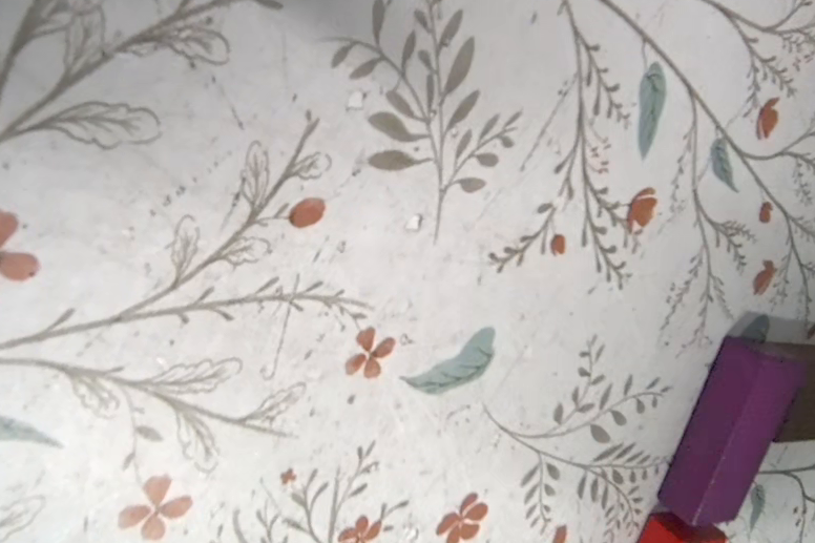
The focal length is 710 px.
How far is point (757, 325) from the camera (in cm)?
24.1
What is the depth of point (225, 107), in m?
0.125
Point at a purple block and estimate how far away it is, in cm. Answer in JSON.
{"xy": [749, 388], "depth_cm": 22.4}
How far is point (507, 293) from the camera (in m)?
0.175
